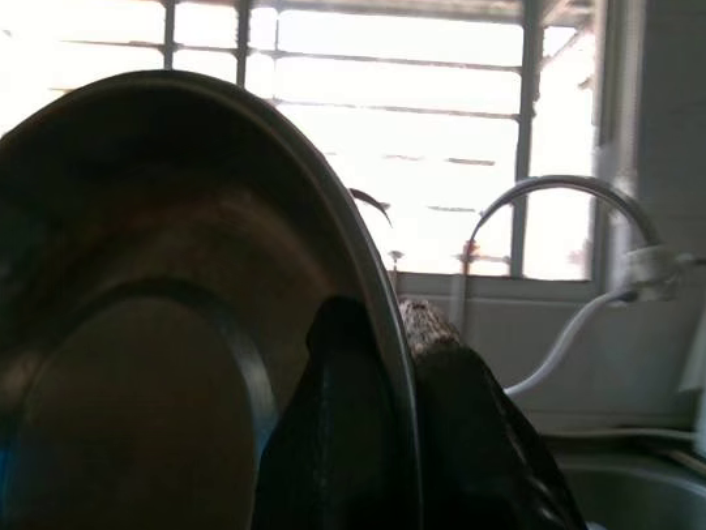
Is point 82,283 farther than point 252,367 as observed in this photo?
Yes

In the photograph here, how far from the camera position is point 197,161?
0.130 m

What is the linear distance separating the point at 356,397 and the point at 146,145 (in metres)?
0.098

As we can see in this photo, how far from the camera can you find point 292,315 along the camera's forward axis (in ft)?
0.404

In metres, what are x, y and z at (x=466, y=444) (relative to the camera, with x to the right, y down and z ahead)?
(0.013, 0.021, 0.062)

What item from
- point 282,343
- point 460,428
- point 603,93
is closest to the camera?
point 460,428

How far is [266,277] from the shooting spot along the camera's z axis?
0.130 metres

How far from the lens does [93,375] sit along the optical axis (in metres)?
0.151

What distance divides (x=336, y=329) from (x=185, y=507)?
7.8 centimetres

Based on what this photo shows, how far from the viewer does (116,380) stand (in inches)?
5.77

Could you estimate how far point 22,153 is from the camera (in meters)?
0.141

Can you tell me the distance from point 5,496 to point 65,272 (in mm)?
71

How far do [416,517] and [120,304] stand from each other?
0.390 ft

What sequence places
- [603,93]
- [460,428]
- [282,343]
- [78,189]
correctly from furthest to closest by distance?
[603,93], [78,189], [282,343], [460,428]

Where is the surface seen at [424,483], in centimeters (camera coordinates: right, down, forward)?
(0.9, 2.8, 6.7)

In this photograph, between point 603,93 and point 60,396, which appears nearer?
point 60,396

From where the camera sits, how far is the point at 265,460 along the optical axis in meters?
0.065

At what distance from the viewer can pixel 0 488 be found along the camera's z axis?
0.512 feet

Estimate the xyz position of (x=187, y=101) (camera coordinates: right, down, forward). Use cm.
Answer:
(-3.5, -3.4, 10.9)

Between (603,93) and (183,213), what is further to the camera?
(603,93)

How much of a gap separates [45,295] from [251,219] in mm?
82

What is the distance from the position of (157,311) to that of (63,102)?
5.9 centimetres

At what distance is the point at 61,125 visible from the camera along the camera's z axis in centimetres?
13.2
